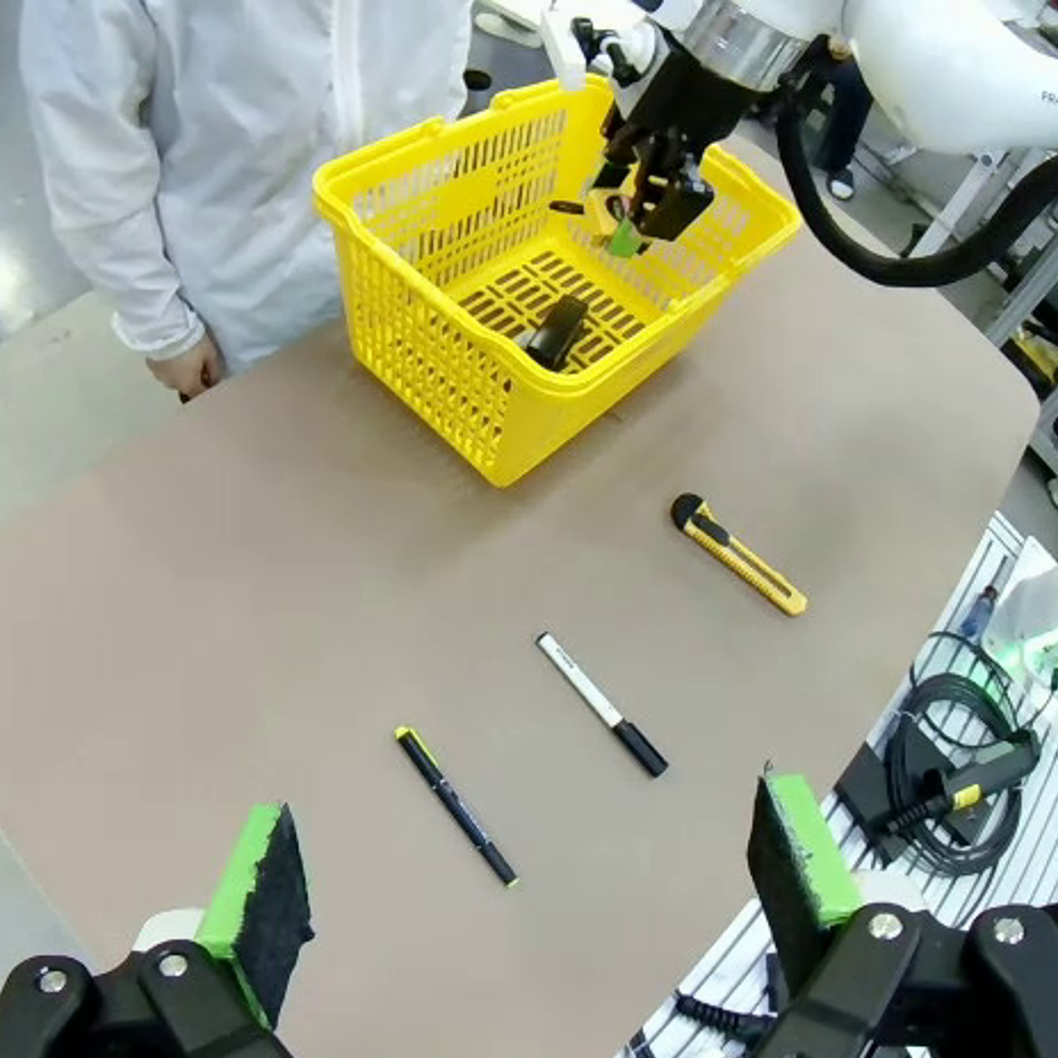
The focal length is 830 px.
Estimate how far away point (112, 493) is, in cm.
61.3
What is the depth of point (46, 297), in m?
1.814
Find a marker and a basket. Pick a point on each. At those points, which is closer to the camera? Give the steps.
Marker: at (621, 728), depth ≈ 59.3 cm
Basket: at (454, 251), depth ≈ 72.0 cm
Depths: 59.3 < 72.0
Closer to the camera: marker
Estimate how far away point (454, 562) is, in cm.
63.9
